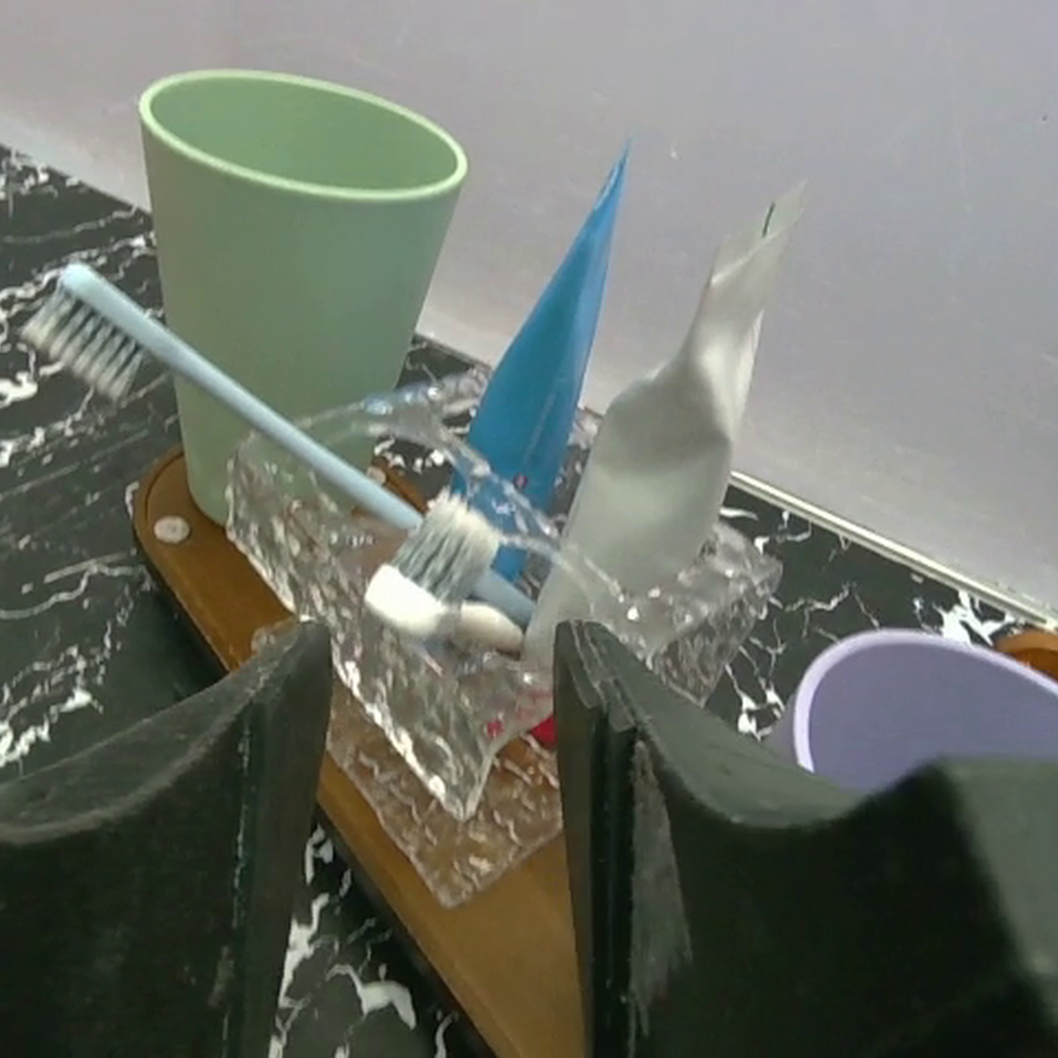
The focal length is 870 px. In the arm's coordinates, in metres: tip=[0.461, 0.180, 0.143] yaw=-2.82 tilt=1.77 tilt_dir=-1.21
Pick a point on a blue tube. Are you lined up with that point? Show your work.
Blue tube: pixel (554, 353)
Where the gripper would land if lowered straight down: (350, 963)
Gap right in the image ≈ 0.022 m
Gap up in the image ≈ 0.078 m
Image right, in the arm's axes = (cos(yaw), sin(yaw)) = (cos(-2.82), sin(-2.82)) = (-0.949, -0.316)
Image up, in the arm's axes = (-sin(yaw), cos(yaw)) = (0.316, -0.949)
Move = gap right · image right + gap up · image up = 0.022 · (-0.949, -0.316) + 0.078 · (0.316, -0.949) = (0.004, -0.081) m
New position = tip + move = (0.461, 0.180) + (0.004, -0.081) = (0.465, 0.099) m
Length of the move = √(0.004² + (-0.081)²) = 0.081 m
Lined up (within 0.02 m)? 0.081 ≥ 0.02, so no
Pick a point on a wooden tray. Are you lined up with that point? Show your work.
Wooden tray: pixel (444, 915)
Where the gripper would land if lowered straight down: (350, 963)
Gap right in the image ≈ 0.020 m
Gap up in the image ≈ 0.002 m
Image right, in the arm's axes = (cos(yaw), sin(yaw)) = (cos(-2.82), sin(-2.82)) = (-0.949, -0.316)
Image up, in the arm's axes = (-sin(yaw), cos(yaw)) = (0.316, -0.949)
Move = gap right · image right + gap up · image up = 0.020 · (-0.949, -0.316) + 0.002 · (0.316, -0.949) = (-0.018, -0.008) m
New position = tip + move = (0.461, 0.180) + (-0.018, -0.008) = (0.443, 0.172) m
Length of the move = √((-0.018)² + (-0.008)²) = 0.01970 m
Lined up (within 0.02 m)? 0.01970 < 0.02, so yes
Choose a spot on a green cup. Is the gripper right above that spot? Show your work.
Green cup: pixel (300, 243)
Where the gripper would land if lowered straight down: (350, 963)
Gap right in the image ≈ -0.041 m
Gap up in the image ≈ 0.104 m
Image right, in the arm's axes = (cos(yaw), sin(yaw)) = (cos(-2.82), sin(-2.82)) = (-0.949, -0.316)
Image up, in the arm's axes = (-sin(yaw), cos(yaw)) = (0.316, -0.949)
Move = gap right · image right + gap up · image up = -0.041 · (-0.949, -0.316) + 0.104 · (0.316, -0.949) = (0.072, -0.086) m
New position = tip + move = (0.461, 0.180) + (0.072, -0.086) = (0.533, 0.094) m
Length of the move = √(0.072² + (-0.086)²) = 0.112 m
Lined up (within 0.02 m)? 0.112 ≥ 0.02, so no
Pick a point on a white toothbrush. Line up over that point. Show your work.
White toothbrush: pixel (435, 591)
Where the gripper would land if lowered straight down: (350, 963)
Gap right in the image ≈ 0.002 m
Gap up in the image ≈ 0.030 m
Image right, in the arm's axes = (cos(yaw), sin(yaw)) = (cos(-2.82), sin(-2.82)) = (-0.949, -0.316)
Image up, in the arm's axes = (-sin(yaw), cos(yaw)) = (0.316, -0.949)
Move = gap right · image right + gap up · image up = 0.002 · (-0.949, -0.316) + 0.030 · (0.316, -0.949) = (0.008, -0.029) m
New position = tip + move = (0.461, 0.180) + (0.008, -0.029) = (0.469, 0.151) m
Length of the move = √(0.008² + (-0.029)²) = 0.030 m
Lined up to begin with (within 0.02 m)? 0.030 ≥ 0.02, so no
